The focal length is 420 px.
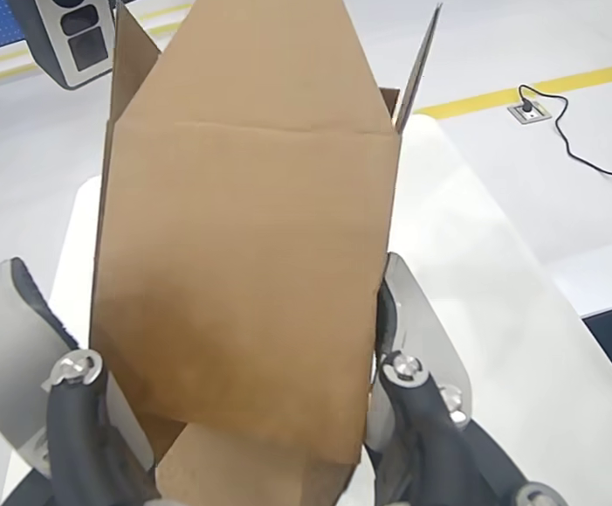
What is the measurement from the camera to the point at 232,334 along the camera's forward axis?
0.10 metres

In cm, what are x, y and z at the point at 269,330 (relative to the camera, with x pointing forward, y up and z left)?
(10.0, -1.9, 0.9)

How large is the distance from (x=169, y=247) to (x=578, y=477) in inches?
15.63

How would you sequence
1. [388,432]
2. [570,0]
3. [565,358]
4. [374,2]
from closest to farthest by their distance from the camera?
[388,432] → [565,358] → [570,0] → [374,2]

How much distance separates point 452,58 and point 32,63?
2.69 m

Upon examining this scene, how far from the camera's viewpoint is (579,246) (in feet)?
3.99

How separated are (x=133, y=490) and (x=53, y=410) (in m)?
0.02

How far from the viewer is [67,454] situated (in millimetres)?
66

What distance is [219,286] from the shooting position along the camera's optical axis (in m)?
0.10

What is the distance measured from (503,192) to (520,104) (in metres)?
0.52

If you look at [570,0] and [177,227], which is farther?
[570,0]

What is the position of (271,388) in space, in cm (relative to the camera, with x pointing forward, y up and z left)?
(10.1, -3.3, 0.9)

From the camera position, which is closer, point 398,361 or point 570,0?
point 398,361

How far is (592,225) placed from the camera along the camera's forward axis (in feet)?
4.13

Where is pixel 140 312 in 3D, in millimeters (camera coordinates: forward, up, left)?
(102, -15, 41)

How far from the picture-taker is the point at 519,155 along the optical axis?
1491 millimetres

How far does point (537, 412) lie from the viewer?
0.38 meters

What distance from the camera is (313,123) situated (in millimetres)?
98

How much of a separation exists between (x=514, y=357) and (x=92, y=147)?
6.549 ft

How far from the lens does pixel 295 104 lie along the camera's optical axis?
0.10 metres

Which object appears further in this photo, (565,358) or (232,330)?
(565,358)

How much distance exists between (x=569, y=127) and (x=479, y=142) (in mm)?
328

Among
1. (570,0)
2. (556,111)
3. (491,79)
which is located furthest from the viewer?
(570,0)
